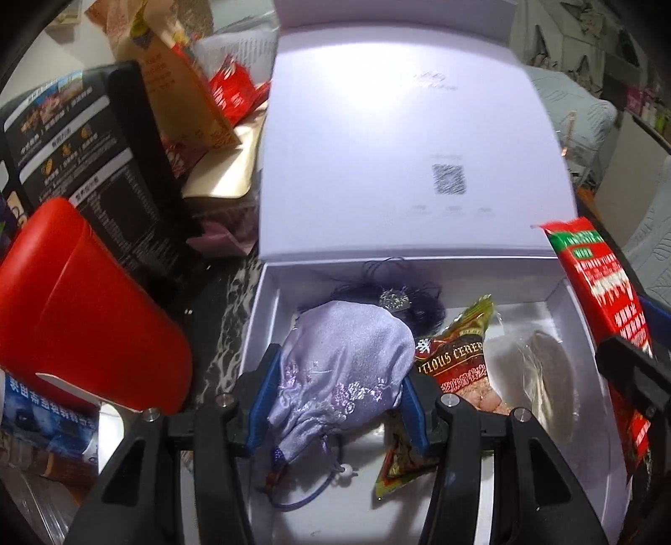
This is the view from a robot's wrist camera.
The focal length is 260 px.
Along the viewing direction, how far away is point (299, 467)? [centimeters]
Somewhere near 11.8 centimeters.
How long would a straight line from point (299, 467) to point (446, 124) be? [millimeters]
It comes to 224 millimeters.
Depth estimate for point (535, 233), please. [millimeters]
124 millimeters.
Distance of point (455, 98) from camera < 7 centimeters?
no
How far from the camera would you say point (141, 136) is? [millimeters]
Roughly 121 millimeters.
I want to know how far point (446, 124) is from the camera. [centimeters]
12.9 centimeters or so.
